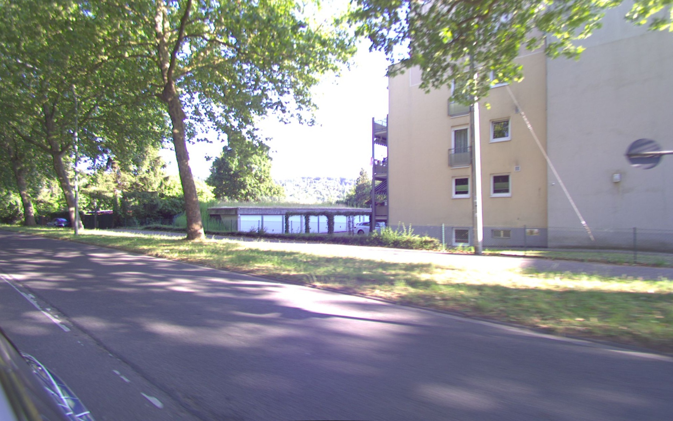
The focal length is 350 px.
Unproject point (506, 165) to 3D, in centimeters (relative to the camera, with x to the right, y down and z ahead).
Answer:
(873, -210, 1741)

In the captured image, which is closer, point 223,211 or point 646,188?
point 646,188

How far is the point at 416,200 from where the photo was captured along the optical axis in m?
20.5

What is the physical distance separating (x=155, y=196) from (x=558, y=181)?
3834 cm

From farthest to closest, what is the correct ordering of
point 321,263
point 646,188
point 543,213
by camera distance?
point 543,213
point 646,188
point 321,263

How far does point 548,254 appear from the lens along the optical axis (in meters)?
12.9

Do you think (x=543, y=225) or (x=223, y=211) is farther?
(x=223, y=211)

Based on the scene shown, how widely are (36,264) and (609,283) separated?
553 inches

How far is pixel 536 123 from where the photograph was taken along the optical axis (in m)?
16.6

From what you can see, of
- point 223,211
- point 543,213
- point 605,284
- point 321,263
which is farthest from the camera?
point 223,211

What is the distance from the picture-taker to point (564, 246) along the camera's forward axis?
1476 centimetres

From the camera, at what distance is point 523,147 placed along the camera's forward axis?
16940mm

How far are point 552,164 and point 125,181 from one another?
3887cm

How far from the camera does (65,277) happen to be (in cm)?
800

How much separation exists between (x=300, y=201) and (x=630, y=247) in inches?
1369

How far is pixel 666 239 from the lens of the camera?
12762 mm

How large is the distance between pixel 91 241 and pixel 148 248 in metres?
6.69

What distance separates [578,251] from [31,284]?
674 inches

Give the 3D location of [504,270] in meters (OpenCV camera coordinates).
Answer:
(4.12, 1.41, 8.31)

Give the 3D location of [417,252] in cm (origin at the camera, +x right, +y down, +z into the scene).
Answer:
(338, 164, 1367)

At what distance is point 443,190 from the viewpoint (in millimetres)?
19480

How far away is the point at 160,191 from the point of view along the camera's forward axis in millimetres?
38351

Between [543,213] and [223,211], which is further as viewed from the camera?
[223,211]
